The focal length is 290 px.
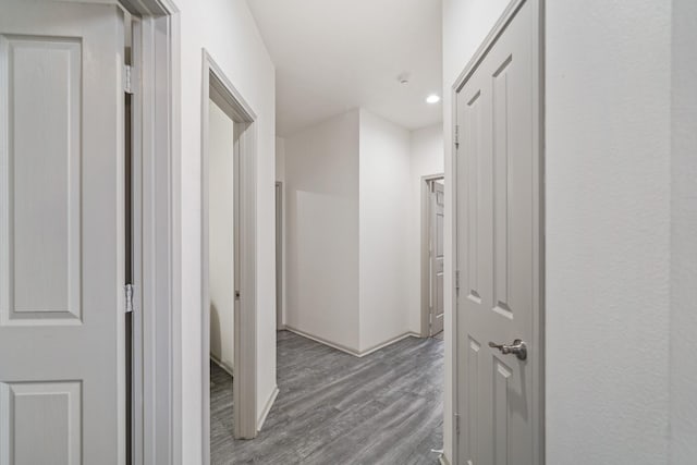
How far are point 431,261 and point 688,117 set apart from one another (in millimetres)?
3530

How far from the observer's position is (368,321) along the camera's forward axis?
3.32m

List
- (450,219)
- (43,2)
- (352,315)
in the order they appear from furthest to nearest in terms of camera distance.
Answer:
(352,315), (450,219), (43,2)

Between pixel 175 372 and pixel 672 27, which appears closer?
pixel 672 27

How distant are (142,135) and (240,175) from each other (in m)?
0.93

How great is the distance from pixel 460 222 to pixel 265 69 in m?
1.87

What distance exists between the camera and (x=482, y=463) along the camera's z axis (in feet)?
4.06

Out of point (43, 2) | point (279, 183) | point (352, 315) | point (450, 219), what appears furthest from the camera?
point (279, 183)

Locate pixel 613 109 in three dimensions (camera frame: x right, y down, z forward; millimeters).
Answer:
(527, -245, 578)

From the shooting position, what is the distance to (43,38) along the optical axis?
93 cm

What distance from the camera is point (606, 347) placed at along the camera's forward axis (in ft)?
1.96

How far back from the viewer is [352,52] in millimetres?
2303

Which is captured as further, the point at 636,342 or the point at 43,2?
the point at 43,2

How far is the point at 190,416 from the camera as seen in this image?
113 cm

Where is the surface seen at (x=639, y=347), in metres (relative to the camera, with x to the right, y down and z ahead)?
(0.52, 0.21, 0.52)

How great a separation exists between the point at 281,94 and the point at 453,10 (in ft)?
6.31

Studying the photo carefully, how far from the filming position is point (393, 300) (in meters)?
3.70

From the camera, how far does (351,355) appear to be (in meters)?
3.22

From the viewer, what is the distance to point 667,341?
471 mm

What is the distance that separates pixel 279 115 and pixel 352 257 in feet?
6.24

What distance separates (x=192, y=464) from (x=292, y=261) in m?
2.96

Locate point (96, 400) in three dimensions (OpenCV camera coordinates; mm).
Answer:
(-812, 540, 937)

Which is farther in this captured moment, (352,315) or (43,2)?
(352,315)
